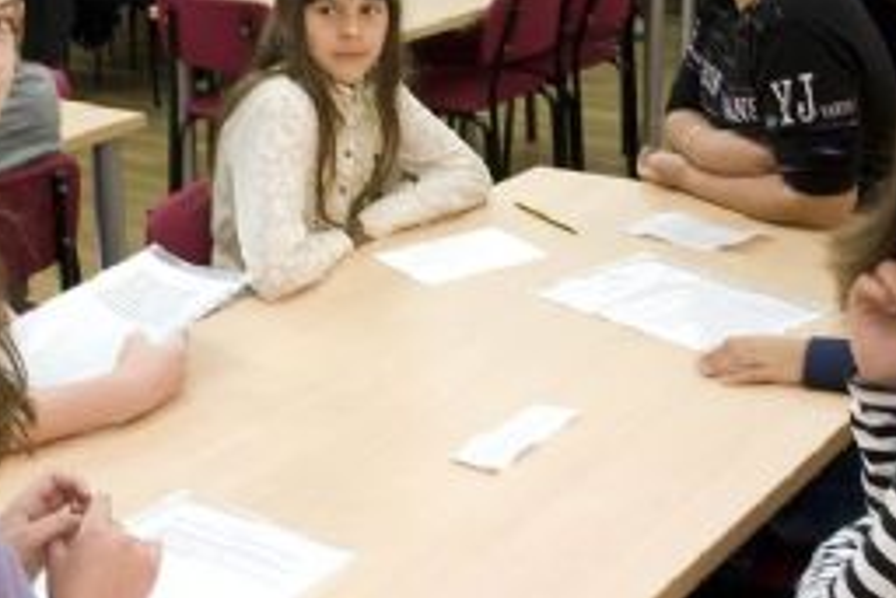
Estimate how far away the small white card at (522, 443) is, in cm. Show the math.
Endpoints: (463, 468), (569, 408)
Physical span ≈ 12.9 cm
Apparent span = √((569 − 463)² + (468 − 408)²) = 122 px
Focal length ≈ 1730 px
Depth = focal length × physical span / apparent span = 1730 × 12.9 / 122 = 182.9 cm
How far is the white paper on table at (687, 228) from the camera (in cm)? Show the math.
Endpoints: (629, 228), (760, 233)
Physical span ≈ 19.4 cm
Apparent span = √((760 − 629)² + (233 − 228)²) = 131 px
Depth = focal length × physical span / apparent span = 1730 × 19.4 / 131 = 256.2 cm
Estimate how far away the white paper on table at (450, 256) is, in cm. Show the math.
Endpoints: (378, 258), (542, 251)
Physical span ≈ 23.5 cm
Apparent span = √((542 − 378)² + (258 − 251)²) = 164 px
Depth = focal length × physical span / apparent span = 1730 × 23.5 / 164 = 247.9 cm
